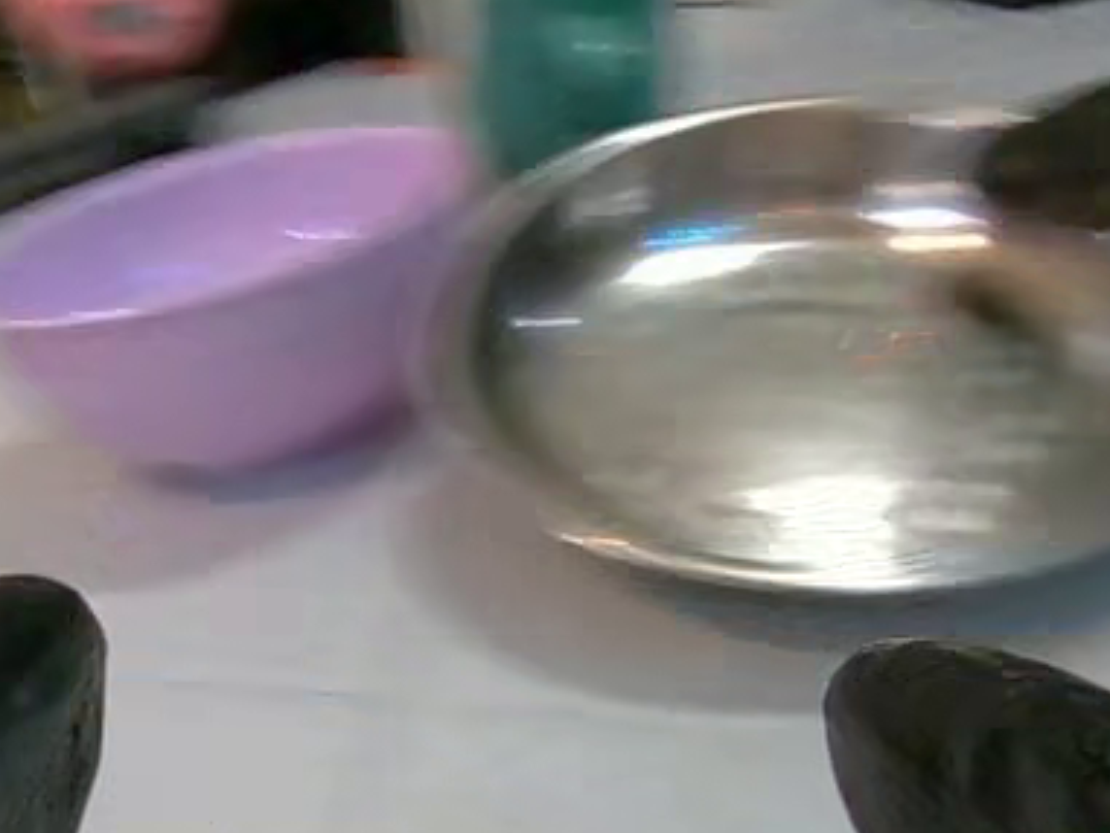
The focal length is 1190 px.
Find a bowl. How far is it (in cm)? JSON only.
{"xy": [217, 310], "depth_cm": 26.1}
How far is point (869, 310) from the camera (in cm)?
28.1
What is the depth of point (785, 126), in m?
0.294
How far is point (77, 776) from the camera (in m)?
0.095
